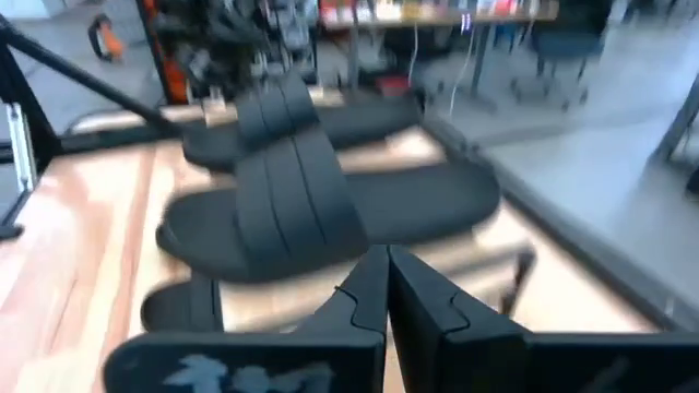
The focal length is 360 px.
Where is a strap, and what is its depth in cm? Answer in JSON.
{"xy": [323, 176], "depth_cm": 24.1}
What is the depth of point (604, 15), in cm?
264.3
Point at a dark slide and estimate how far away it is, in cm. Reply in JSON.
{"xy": [277, 112], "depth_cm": 34.2}
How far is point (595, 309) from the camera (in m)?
0.413
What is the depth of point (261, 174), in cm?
25.3
